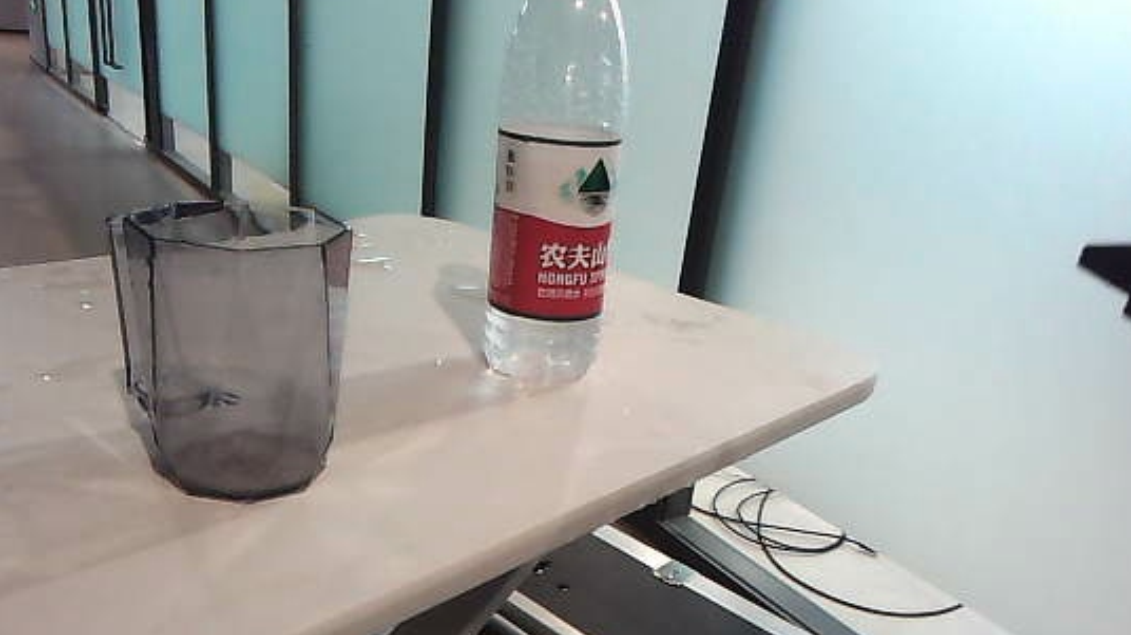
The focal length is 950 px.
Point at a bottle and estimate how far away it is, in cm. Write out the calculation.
Position in the image: (562, 93)
Edge pixels: (498, 143), (616, 154)
Size in pixels = sqrt((616 - 498)^2 + (154 - 143)^2) = 119 px
Physical size: about 5.9 cm
Depth = focal length * physical size / size in pixels = 950 * 5.9 / 119 = 47.1 cm
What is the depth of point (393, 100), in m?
2.709
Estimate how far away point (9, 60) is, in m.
6.988
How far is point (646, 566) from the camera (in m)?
0.956
